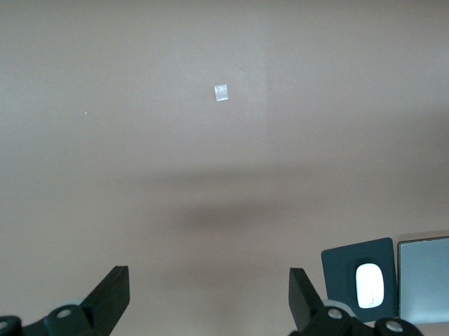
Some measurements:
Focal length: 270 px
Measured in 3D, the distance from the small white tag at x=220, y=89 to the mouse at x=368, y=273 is 518 millimetres.
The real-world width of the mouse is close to 60 millimetres.
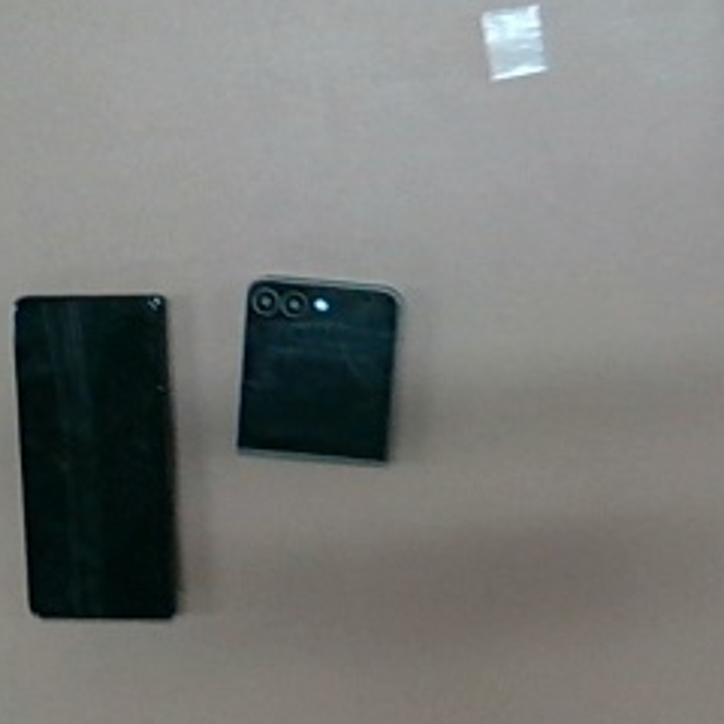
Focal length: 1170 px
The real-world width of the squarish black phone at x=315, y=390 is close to 69 millimetres.
